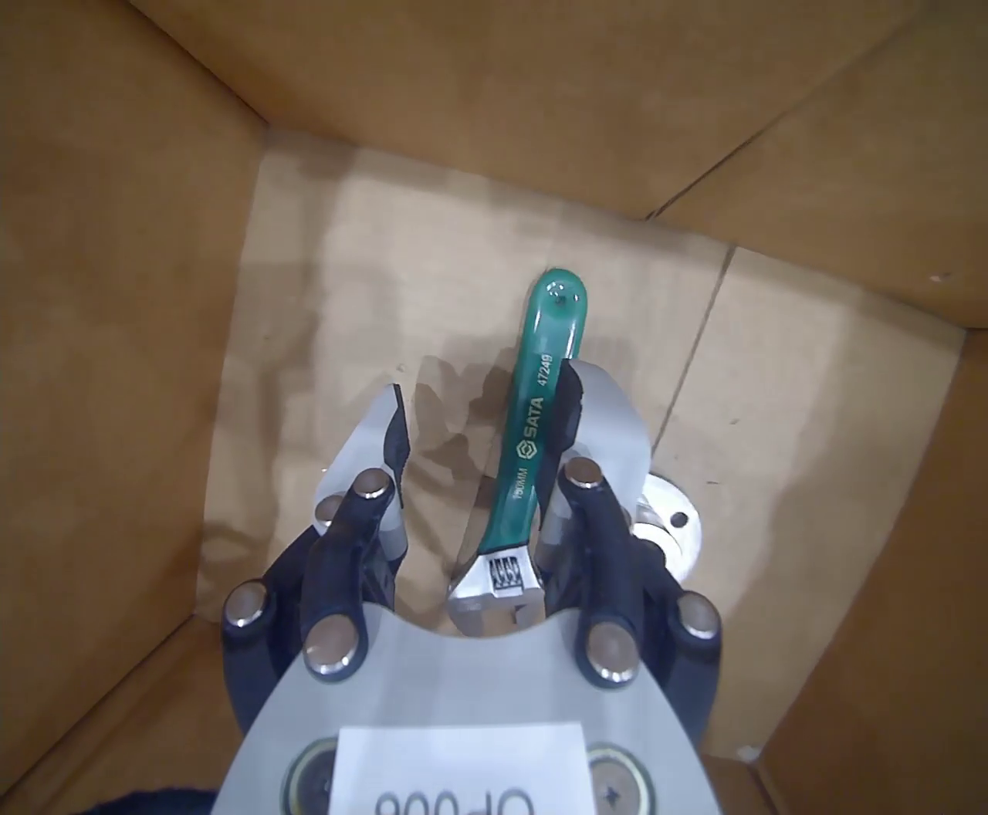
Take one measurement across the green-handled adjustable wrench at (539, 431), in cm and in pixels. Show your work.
True span ~ 13.0 cm
Edges: (492, 607), (581, 281)
Apparent span = sqrt((581 - 492)**2 + (607 - 281)**2) = 338 px
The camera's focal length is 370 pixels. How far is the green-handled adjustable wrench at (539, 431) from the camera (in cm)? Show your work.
Depth = focal length * true span / apparent span = 370 * 13.0 / 338 = 14.2 cm
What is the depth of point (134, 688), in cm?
13.1
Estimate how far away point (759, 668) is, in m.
0.159
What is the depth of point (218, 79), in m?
0.109
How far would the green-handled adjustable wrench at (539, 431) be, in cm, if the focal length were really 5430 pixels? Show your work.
Depth = focal length * true span / apparent span = 5430 * 13.0 / 338 = 208.8 cm
